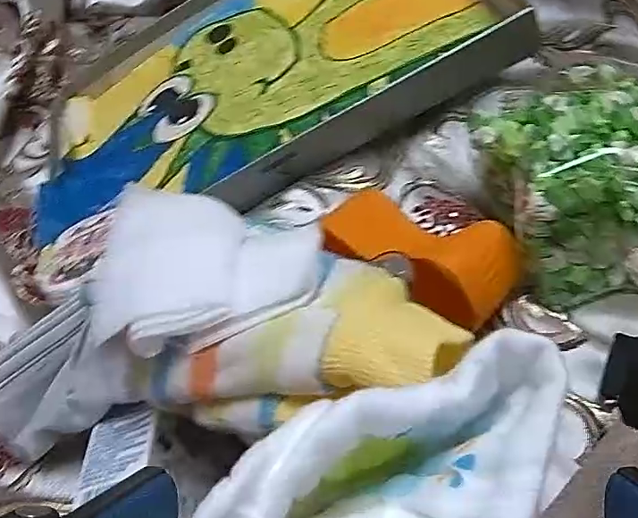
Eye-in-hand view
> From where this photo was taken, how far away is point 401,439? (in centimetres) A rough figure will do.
16 cm
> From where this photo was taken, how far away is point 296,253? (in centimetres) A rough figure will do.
24 cm
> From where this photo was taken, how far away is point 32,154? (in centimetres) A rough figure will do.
61 cm
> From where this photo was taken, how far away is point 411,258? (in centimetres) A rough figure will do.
29 cm
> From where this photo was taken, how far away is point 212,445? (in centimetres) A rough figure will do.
29 cm
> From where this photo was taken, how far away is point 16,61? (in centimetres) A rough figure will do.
64 cm
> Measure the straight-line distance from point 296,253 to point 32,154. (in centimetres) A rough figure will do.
48 cm
